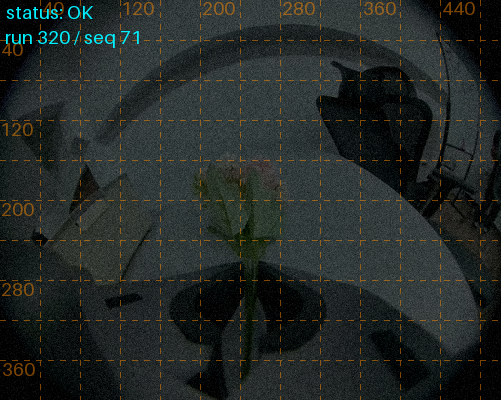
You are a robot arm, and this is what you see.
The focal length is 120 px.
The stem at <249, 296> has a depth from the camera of 97 millimeters.
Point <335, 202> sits 179 millimeters from the camera.
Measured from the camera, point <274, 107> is 647 millimeters away.
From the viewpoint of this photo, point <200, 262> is 146 millimeters away.
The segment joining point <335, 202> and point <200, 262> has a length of 233 millimeters.
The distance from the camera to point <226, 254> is 150 millimeters.
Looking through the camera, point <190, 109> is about 656 millimeters away.
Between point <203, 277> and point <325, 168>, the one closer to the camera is point <203, 277>.
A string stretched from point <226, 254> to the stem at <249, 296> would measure 65 millimeters.
